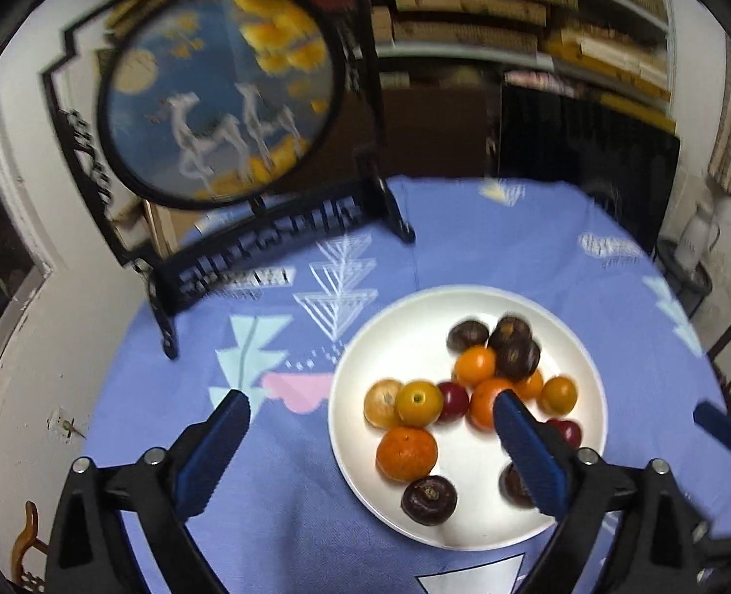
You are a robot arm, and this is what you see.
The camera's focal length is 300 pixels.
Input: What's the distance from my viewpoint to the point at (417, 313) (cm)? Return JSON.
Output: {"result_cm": 30.9}
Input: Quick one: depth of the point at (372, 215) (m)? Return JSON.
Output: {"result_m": 0.473}
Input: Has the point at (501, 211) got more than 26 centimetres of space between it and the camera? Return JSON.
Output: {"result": true}
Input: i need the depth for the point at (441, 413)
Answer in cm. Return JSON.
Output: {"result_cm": 22.6}
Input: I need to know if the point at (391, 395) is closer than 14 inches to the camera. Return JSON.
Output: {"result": true}
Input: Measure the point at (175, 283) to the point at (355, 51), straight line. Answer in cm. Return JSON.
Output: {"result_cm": 39.9}
